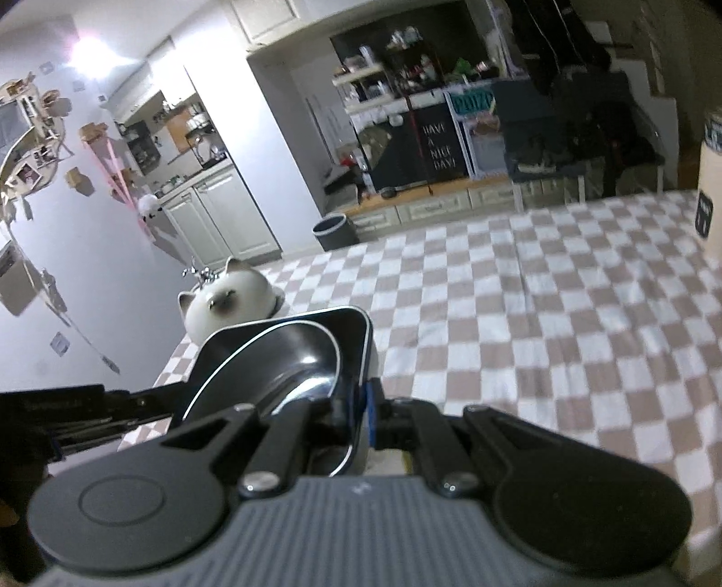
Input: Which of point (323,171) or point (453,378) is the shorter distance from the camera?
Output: Point (453,378)
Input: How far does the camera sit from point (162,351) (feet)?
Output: 3.4 feet
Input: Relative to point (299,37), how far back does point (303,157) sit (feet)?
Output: 1.7 feet
